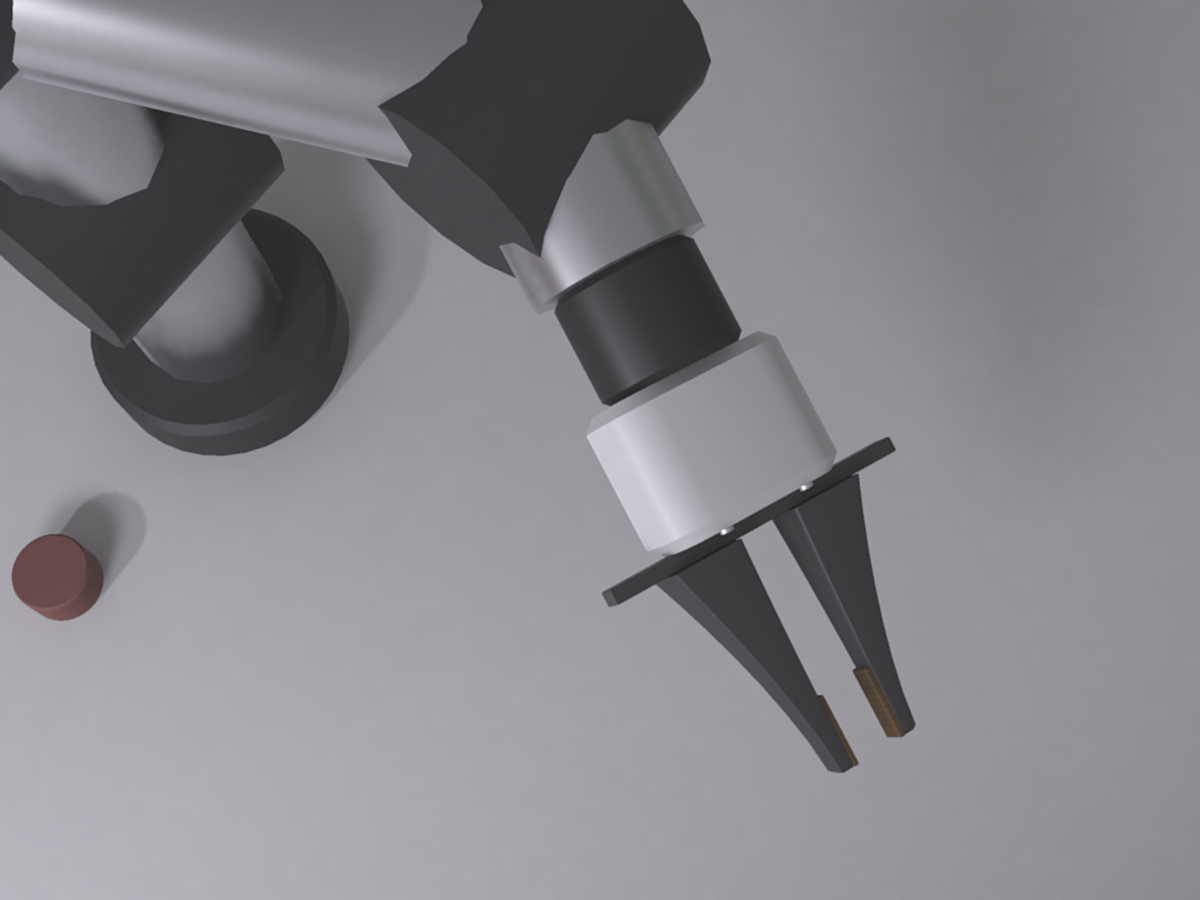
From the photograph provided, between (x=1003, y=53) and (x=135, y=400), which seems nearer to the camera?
(x=135, y=400)

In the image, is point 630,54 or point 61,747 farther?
point 61,747

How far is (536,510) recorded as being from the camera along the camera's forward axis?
0.810 metres

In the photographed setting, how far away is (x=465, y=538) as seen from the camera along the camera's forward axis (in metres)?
0.808

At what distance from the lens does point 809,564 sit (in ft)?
2.060

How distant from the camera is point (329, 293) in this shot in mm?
818

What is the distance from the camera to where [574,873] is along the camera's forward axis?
753 millimetres

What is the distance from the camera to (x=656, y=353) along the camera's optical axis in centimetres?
59.8

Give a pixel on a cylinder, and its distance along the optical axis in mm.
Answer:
(57,577), 795 mm

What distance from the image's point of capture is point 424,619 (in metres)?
0.797

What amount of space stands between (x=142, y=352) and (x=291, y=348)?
0.070m

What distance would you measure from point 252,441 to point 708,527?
0.297m

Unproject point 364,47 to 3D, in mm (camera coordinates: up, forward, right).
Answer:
(132, 576, -77)

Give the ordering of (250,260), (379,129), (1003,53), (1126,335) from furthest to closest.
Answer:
(1003,53) > (1126,335) > (250,260) > (379,129)

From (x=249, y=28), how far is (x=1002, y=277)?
40.6cm

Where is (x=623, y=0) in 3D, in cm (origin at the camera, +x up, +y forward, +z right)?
(15.1, 59.2, 0.8)

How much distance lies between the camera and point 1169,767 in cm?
74.9

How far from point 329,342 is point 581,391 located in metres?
0.119
